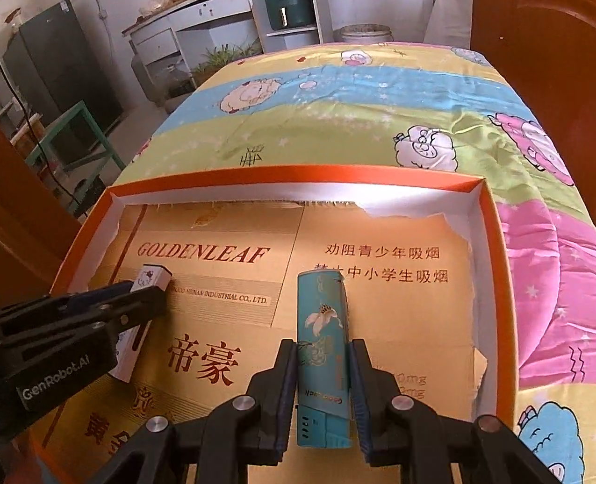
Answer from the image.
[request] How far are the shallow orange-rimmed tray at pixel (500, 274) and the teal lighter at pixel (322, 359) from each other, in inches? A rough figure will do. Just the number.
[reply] 4
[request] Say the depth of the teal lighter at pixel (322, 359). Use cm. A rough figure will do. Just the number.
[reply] 11
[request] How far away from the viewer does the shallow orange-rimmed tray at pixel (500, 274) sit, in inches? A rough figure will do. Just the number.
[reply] 4
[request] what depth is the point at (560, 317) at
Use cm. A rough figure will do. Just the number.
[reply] 11
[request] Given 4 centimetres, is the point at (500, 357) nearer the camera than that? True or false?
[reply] false
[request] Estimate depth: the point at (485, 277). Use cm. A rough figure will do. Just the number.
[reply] 12
